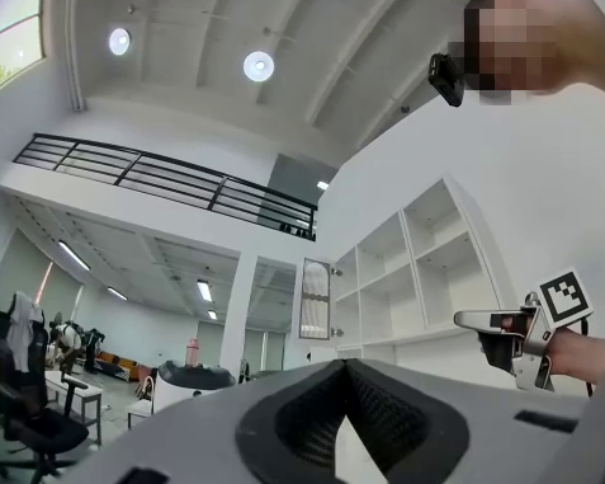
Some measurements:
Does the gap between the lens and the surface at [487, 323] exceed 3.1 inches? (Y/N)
Y.

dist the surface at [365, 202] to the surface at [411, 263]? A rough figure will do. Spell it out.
Forty-six inches.

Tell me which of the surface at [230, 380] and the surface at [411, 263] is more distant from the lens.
The surface at [230, 380].

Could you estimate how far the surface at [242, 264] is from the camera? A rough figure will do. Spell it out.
Ninety-one inches.

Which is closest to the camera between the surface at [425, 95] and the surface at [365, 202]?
The surface at [365, 202].

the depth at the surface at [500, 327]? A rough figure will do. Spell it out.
Six inches.

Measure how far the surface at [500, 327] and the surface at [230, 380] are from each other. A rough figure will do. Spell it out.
Fifty-seven inches.

